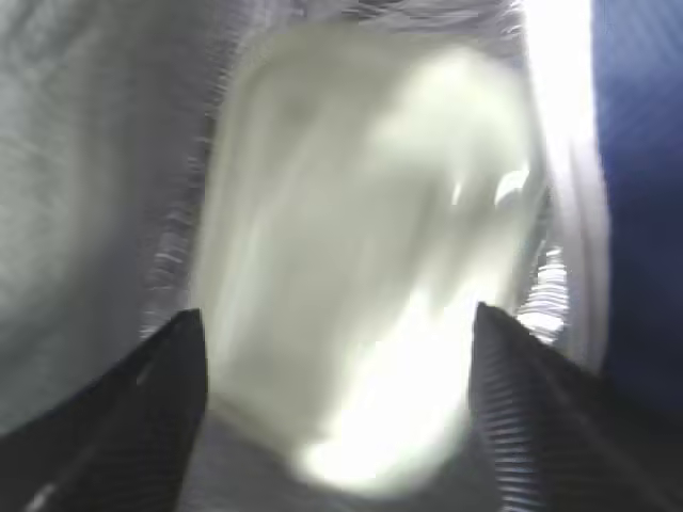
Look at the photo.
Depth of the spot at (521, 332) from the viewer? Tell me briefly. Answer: Somewhere near 0.104 metres.
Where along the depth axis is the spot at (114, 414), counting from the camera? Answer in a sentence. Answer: It's roughly 0.077 metres from the lens.
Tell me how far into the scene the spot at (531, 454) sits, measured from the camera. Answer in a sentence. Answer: I'd say 0.090 metres.
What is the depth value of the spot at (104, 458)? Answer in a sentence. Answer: The spot at (104, 458) sits about 0.071 metres away.
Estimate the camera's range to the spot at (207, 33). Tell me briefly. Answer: Somewhere near 0.260 metres.
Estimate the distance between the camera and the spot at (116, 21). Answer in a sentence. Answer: The depth is 0.286 metres.
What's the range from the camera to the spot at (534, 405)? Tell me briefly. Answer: Around 0.089 metres.
